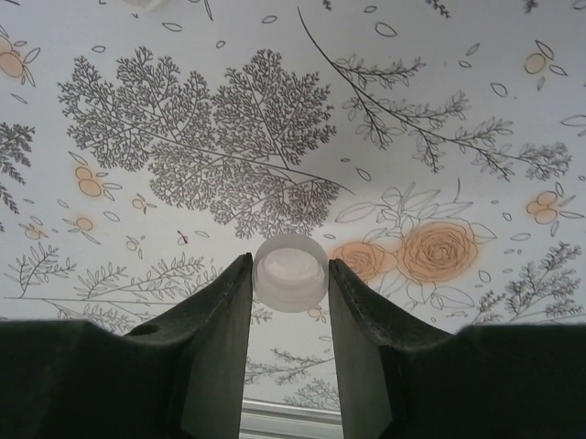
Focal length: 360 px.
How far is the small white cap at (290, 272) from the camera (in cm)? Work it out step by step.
Physical size ≈ 3.5 cm
Endpoints: (290, 234), (290, 312)
Apparent size = 312 - 234 = 78 px
Distance = focal length · physical size / apparent size = 360 · 3.5 / 78 = 16.2 cm
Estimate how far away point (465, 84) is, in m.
0.142
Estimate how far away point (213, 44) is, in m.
0.141
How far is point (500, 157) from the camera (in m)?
0.156
